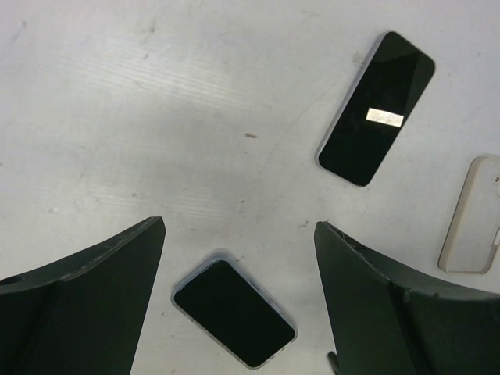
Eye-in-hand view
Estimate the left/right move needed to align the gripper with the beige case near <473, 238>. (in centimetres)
28.9 centimetres to the right
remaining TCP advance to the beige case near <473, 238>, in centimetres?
12.0 centimetres
